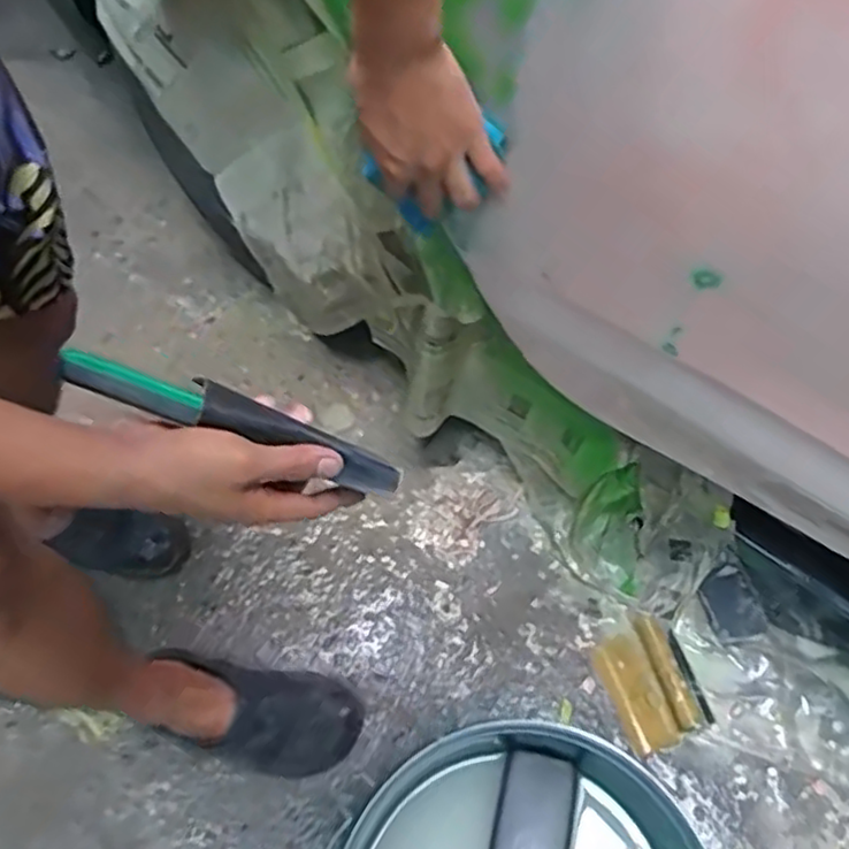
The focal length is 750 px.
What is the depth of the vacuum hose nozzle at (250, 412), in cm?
49.7
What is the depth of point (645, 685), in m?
0.946
